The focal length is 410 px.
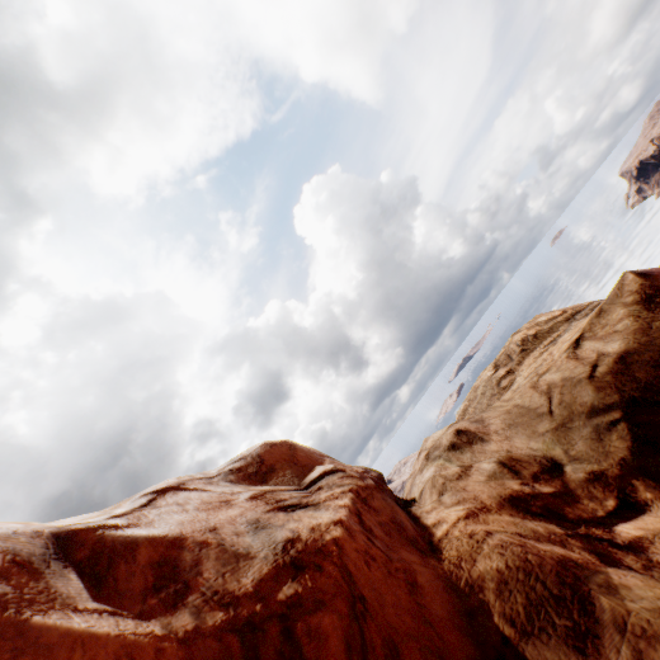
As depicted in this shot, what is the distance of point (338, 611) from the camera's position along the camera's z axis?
3259 millimetres

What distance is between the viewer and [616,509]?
5.37m

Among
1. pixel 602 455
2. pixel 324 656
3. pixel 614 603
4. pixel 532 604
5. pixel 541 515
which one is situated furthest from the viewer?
pixel 602 455

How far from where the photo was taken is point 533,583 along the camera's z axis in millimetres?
3894

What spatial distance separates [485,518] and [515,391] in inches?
187

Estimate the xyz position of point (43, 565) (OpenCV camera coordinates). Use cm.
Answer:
(-249, 207, 359)

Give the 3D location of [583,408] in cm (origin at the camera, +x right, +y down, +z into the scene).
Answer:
(455, 141, 692)

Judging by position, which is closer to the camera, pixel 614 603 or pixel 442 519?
pixel 614 603

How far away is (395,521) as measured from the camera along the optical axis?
5741mm

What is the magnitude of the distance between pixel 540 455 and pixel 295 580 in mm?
5531

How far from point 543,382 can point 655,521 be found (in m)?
3.81

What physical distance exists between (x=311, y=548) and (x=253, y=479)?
3.76 metres

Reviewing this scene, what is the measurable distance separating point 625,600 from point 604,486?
2.72 metres

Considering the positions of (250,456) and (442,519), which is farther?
(250,456)

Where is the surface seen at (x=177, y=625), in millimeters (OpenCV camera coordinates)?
(-1248, 2438, 3277)

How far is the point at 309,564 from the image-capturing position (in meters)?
3.96

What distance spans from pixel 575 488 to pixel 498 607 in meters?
2.97

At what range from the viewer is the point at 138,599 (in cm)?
359

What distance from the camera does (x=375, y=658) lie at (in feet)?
10.7

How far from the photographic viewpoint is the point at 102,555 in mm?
4039

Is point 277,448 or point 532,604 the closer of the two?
point 532,604

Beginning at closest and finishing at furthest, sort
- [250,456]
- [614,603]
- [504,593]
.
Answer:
[614,603] → [504,593] → [250,456]

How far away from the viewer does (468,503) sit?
244 inches
